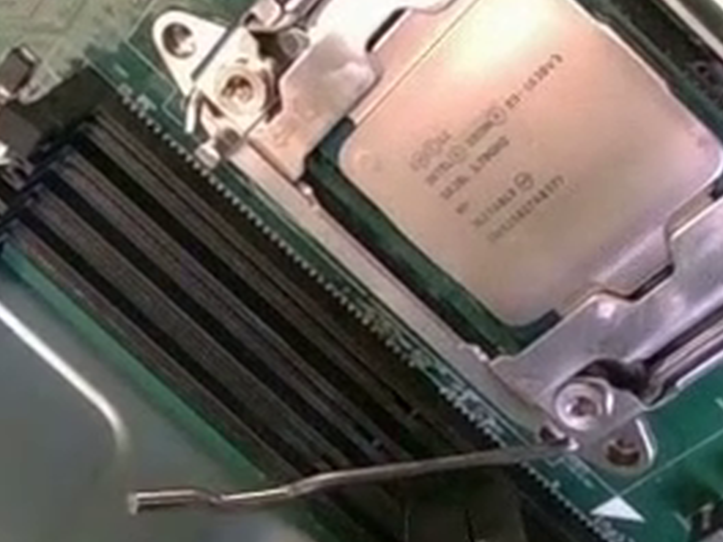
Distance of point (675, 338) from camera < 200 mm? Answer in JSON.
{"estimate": true}
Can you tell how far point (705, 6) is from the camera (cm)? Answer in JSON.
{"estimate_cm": 13.3}
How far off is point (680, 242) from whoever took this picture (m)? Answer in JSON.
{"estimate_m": 0.145}
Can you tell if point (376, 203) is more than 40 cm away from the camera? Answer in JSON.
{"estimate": false}
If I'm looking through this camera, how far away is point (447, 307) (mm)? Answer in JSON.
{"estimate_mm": 168}
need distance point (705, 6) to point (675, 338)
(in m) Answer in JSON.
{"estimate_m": 0.048}
